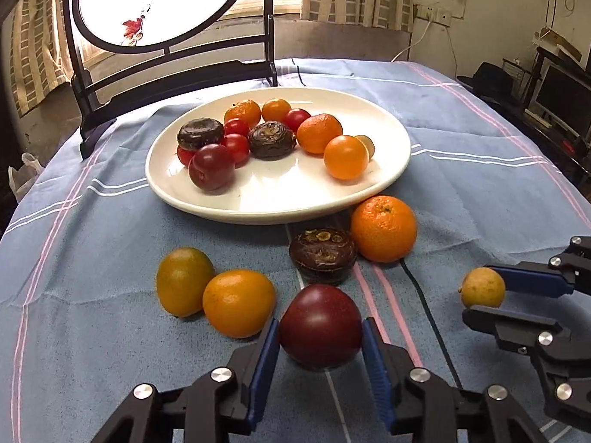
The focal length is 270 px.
**Question:** Given the location of the white plate seen at (293, 187), what camera-frame translation (left/right, up/down, forward/back) would bring the dark brown fruit seen at (324, 255) to it?
a: left by 2.5cm, then down by 5.8cm, then forward by 5.9cm
b: left by 2.5cm, then up by 5.8cm, then forward by 5.9cm
c: right by 2.5cm, then up by 5.8cm, then forward by 5.9cm
d: right by 2.5cm, then down by 5.8cm, then forward by 5.9cm
**Answer:** b

**Question:** does moving the dark red fruit seen at (322, 321) to the white plate seen at (293, 187) mean bringing it closer to the camera or farther from the camera?
a: farther
b: closer
**Answer:** a

**Question:** In this gripper camera view, is the dark red fruit seen at (322, 321) narrow enough to fit between fingers that open to 5cm?
a: No
b: Yes
**Answer:** b

**Question:** Starting from the white plate seen at (293, 187), which way in the image do you go to reach the dark red fruit seen at (322, 321): up or down?
a: up
b: down
**Answer:** b

